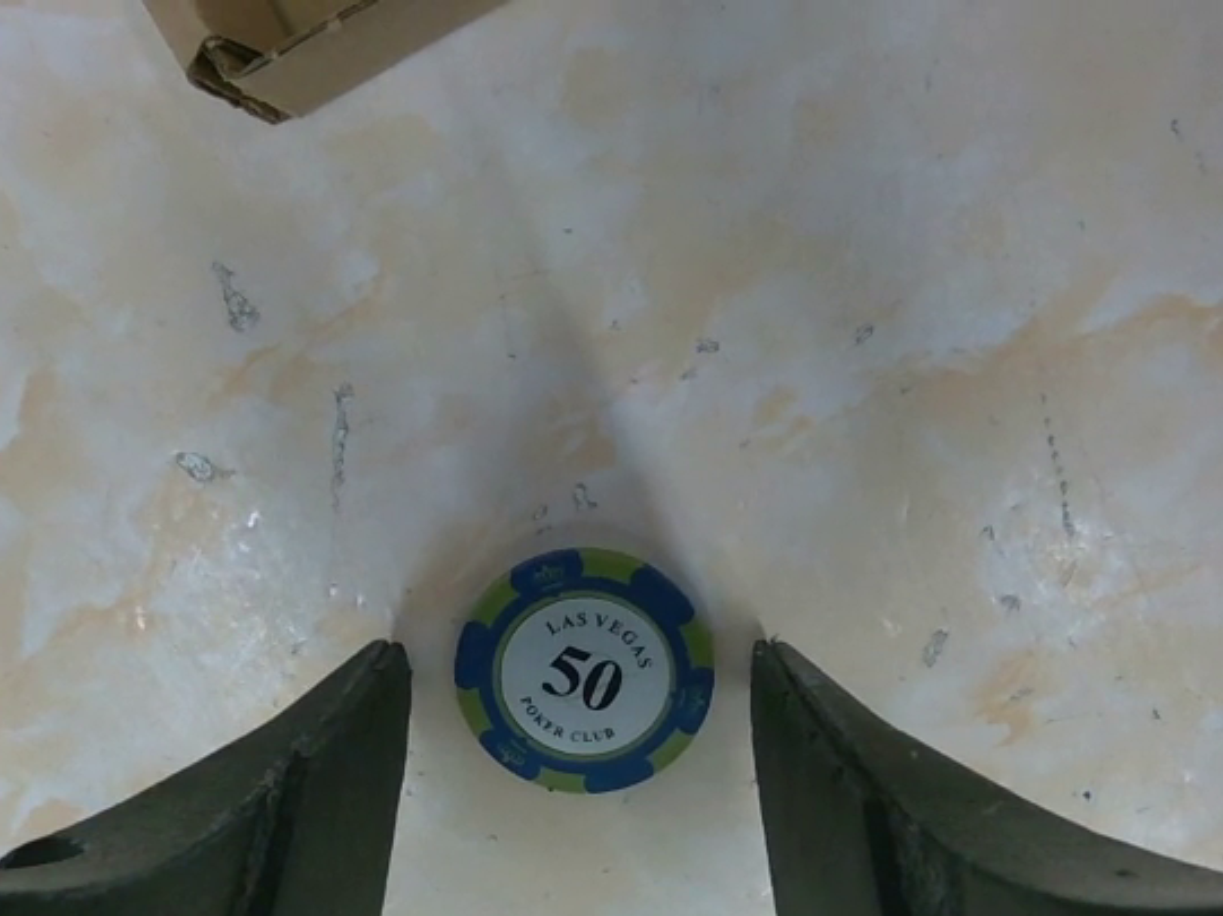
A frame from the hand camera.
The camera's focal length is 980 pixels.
1. On screen, must the plain brown corrugated-cardboard box located at 272,55 move down or up to reach the round poker chip?
down
2. Which way should someone move the plain brown corrugated-cardboard box located at 272,55 so it appears centred left-to-right in the photo, with the camera unchanged?
right
3. Measured from the camera, is the round poker chip farther or closer than the plain brown corrugated-cardboard box located at 272,55?
farther
4. in this photo, which way does the round poker chip have to slide to end up at the plain brown corrugated-cardboard box located at 272,55: right or left?
left
